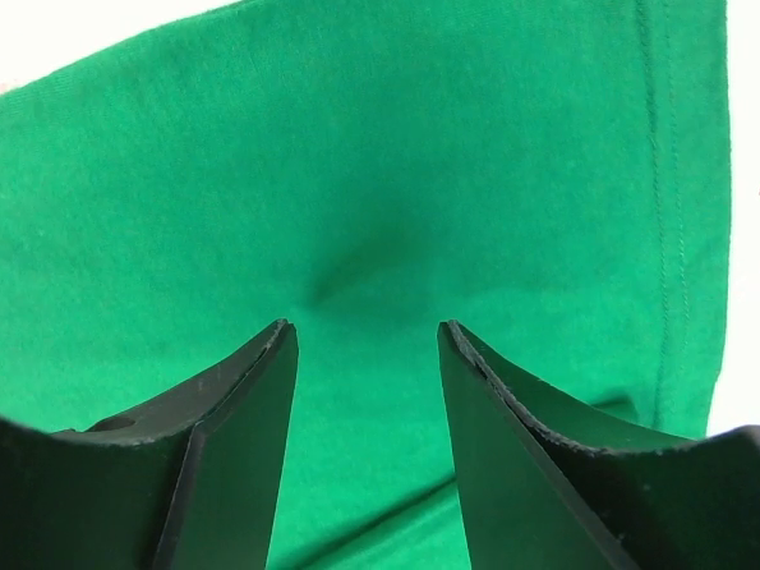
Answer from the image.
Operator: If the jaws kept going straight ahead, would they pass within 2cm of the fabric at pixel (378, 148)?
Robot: No
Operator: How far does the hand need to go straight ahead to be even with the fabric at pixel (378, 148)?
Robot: 3.4cm
